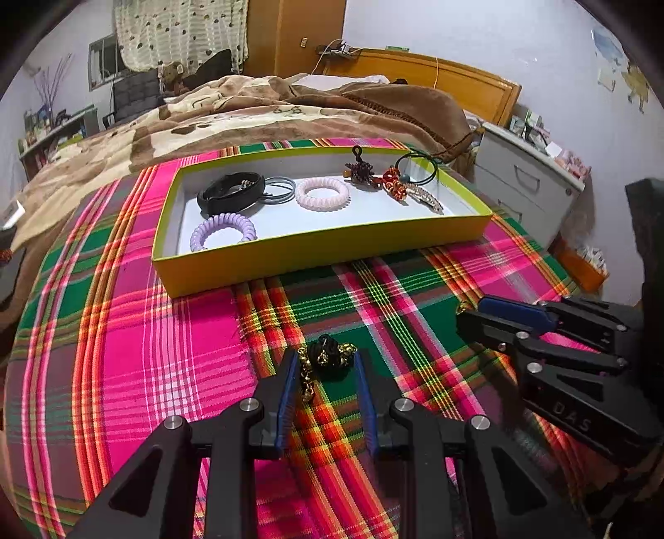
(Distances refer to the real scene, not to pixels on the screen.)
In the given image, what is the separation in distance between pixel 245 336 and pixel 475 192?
35.5cm

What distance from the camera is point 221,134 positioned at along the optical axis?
1.710ft

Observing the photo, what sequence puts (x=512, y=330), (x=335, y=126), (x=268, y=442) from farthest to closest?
(x=335, y=126), (x=512, y=330), (x=268, y=442)

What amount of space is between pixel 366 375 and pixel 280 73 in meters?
2.10

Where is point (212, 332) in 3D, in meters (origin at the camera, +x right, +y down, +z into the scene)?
(-0.067, 0.024, 0.134)

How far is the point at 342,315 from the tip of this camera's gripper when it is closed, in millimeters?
30

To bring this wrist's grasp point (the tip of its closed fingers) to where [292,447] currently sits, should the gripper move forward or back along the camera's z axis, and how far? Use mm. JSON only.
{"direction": "back", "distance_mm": 30}

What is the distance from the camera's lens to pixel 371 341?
0.14m

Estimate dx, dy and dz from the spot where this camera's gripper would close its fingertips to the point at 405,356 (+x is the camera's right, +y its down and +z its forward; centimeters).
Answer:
(4.4, 0.3, 0.7)

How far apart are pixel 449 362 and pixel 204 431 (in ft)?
0.43

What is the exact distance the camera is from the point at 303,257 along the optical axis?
6.33 inches

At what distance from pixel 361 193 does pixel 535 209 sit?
29.99 inches

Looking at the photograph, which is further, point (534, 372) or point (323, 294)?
point (323, 294)

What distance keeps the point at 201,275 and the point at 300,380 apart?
0.277 ft

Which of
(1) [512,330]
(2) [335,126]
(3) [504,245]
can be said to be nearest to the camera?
(1) [512,330]

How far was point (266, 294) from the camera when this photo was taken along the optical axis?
6.13 inches

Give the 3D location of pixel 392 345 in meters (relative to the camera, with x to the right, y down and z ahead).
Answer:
(0.036, 0.032, 0.141)

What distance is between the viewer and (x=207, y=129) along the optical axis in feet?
1.78

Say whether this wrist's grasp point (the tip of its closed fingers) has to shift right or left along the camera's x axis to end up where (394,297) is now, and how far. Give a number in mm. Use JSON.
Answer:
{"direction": "right", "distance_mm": 44}

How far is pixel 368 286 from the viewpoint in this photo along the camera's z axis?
16.8cm

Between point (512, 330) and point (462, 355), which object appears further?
point (462, 355)

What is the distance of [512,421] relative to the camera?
0.11 m

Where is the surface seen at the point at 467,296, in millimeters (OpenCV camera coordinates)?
(104, 5, 172)

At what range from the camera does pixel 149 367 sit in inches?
4.44

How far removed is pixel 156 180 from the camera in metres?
0.25

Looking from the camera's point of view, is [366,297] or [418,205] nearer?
[366,297]

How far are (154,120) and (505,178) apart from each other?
1.36m
